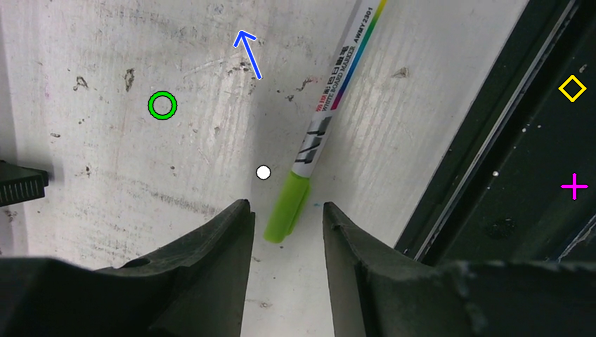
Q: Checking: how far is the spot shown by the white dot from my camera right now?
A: 6.2 inches.
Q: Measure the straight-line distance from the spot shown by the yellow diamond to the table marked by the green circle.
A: 7.5 inches.
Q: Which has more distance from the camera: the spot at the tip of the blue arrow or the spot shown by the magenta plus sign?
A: The spot shown by the magenta plus sign.
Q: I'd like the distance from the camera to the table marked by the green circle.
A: 5.7 inches.
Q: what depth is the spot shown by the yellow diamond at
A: 5.4 inches.
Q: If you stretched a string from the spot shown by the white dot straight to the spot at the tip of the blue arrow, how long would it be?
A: 2.6 inches.
